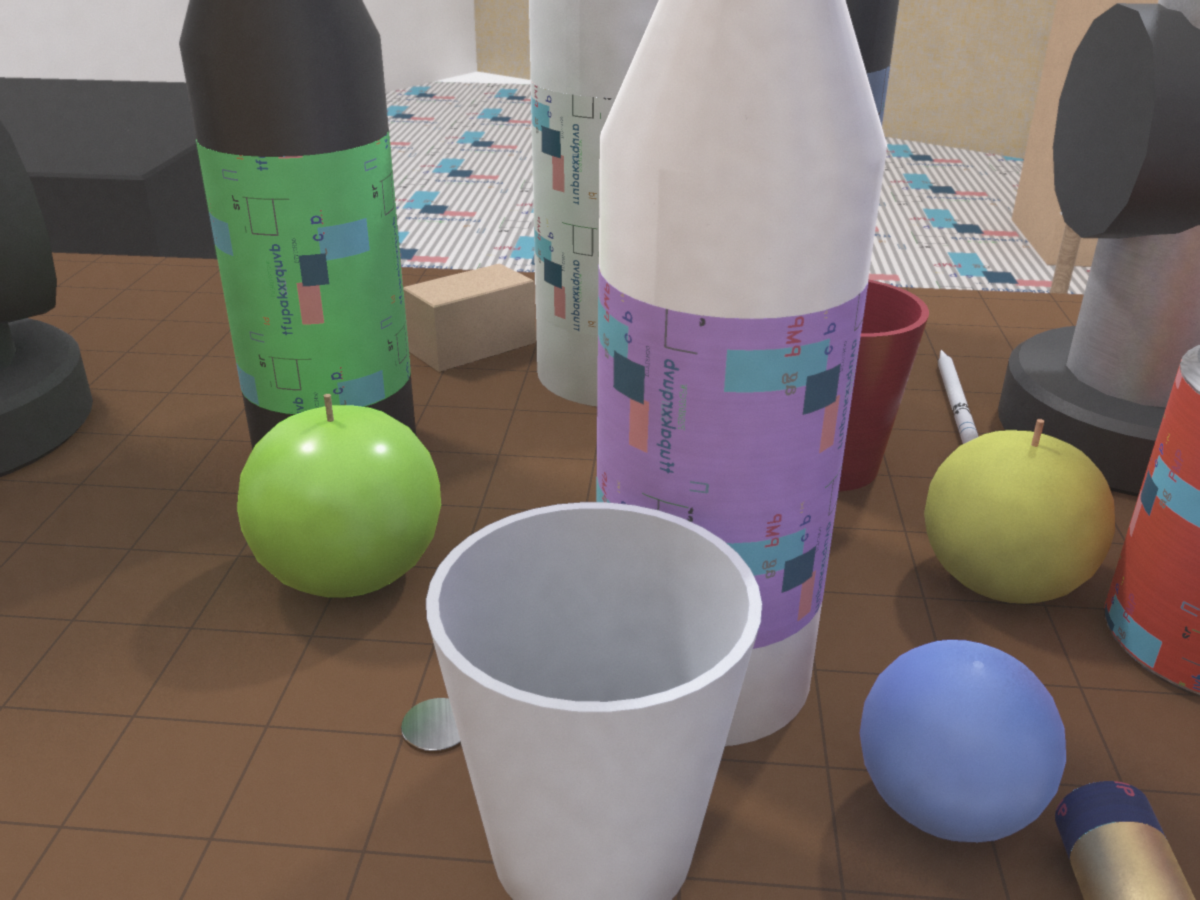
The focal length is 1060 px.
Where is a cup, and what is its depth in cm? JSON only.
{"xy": [593, 641], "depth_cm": 31.4}
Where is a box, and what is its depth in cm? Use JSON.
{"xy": [470, 316], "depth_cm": 57.9}
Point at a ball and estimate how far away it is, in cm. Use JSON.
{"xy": [963, 741], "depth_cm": 28.3}
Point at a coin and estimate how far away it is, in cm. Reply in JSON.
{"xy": [431, 727], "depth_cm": 34.8}
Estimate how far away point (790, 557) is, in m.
0.313
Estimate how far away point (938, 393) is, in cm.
56.5
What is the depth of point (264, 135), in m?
0.395
